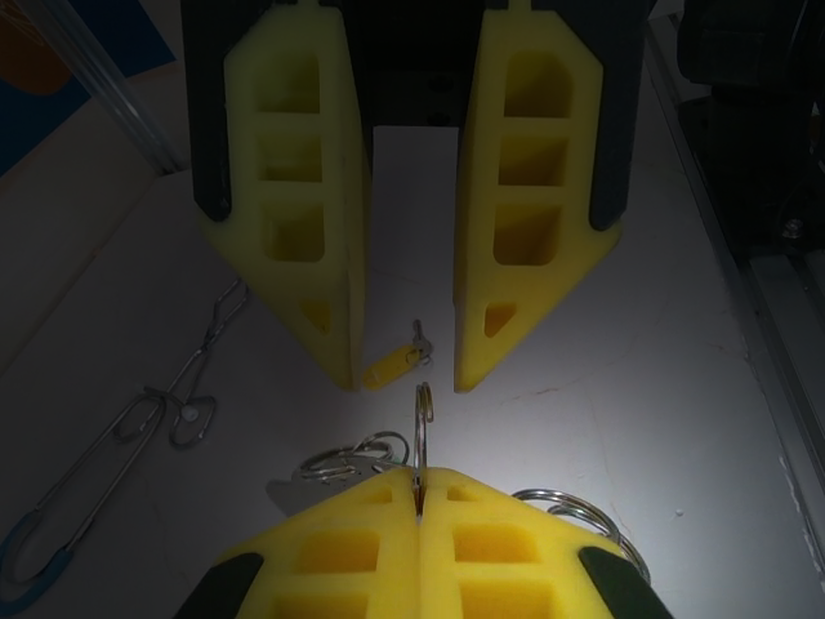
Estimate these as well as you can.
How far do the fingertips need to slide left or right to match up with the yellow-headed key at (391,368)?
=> Left: 2.0 centimeters
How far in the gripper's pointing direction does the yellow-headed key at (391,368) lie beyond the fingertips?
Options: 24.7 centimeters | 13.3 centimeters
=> 24.7 centimeters
